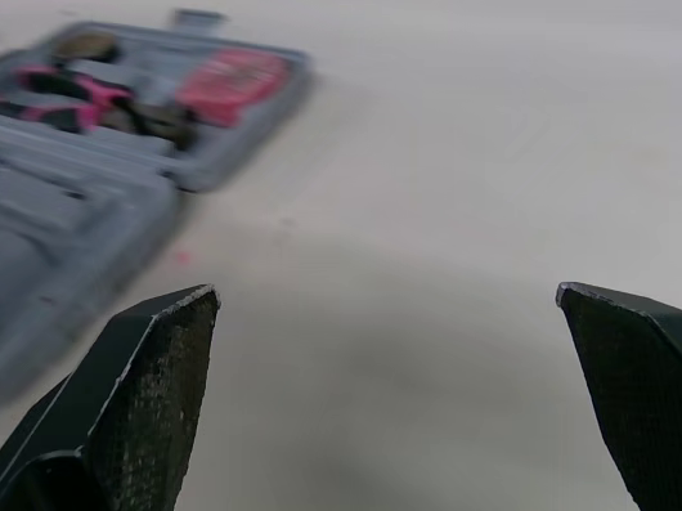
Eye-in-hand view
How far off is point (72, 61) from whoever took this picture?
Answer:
32.8 cm
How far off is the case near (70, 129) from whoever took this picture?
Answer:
27.1 cm
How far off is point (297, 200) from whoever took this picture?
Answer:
24.1 cm
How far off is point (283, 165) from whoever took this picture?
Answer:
26.0 cm
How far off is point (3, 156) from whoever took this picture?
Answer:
26.0 cm
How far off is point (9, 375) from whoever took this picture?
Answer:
16.7 cm
